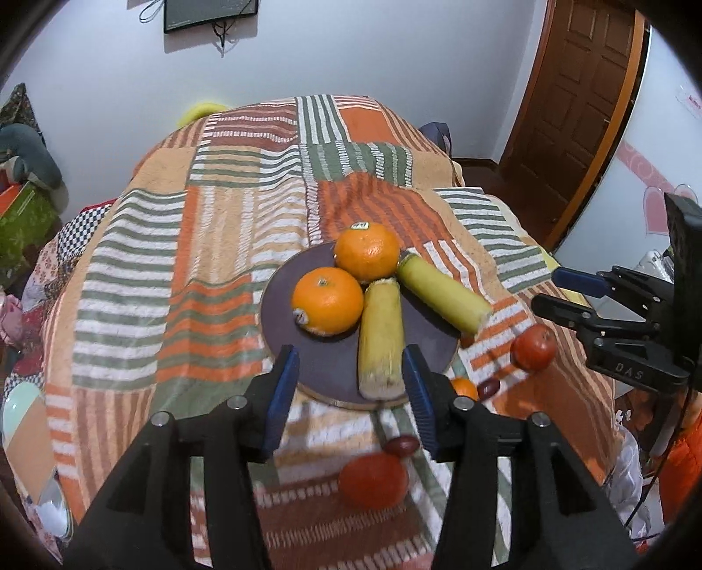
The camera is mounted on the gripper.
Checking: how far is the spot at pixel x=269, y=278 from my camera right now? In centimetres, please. The spot at pixel x=269, y=278 has a depth from the camera of 26.9 centimetres.
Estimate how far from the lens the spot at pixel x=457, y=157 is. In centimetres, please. In camera coordinates, the spot at pixel x=457, y=157 has a depth of 177.9 centimetres.
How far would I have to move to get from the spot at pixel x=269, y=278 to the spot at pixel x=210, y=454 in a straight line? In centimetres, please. The straight-line distance between the spot at pixel x=269, y=278 and the spot at pixel x=210, y=454 is 22.9 centimetres.
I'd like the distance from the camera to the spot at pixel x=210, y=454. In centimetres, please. The spot at pixel x=210, y=454 lies at roughly 5.1 centimetres from the camera.
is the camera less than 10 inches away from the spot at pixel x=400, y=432 yes
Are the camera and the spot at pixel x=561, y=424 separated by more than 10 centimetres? yes
